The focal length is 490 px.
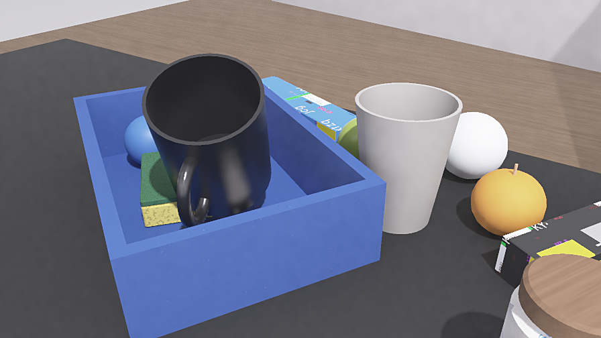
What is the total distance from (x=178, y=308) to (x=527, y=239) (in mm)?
261

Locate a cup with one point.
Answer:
(406, 147)

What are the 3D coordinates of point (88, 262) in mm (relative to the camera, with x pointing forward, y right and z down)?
(408, -176, 78)

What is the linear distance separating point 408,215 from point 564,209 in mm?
165

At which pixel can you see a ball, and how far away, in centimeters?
[477, 146], 47.7 centimeters

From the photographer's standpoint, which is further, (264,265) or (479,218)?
(479,218)

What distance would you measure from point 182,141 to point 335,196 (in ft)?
0.379

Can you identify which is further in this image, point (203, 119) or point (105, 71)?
point (105, 71)

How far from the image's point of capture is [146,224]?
442mm

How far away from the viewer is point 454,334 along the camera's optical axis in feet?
1.112

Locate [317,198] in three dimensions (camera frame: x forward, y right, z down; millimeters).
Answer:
(353, 12, 21)

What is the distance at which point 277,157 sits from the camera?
0.543 meters

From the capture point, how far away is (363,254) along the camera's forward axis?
395 millimetres

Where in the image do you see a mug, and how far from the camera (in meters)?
[205, 114], 0.444 meters

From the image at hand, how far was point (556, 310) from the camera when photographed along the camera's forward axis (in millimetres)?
222

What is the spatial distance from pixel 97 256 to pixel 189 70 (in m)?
0.175

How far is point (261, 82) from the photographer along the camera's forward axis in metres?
0.373

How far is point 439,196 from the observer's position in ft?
1.613

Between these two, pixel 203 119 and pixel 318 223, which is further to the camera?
pixel 203 119

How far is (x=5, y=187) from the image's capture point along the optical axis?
514 mm
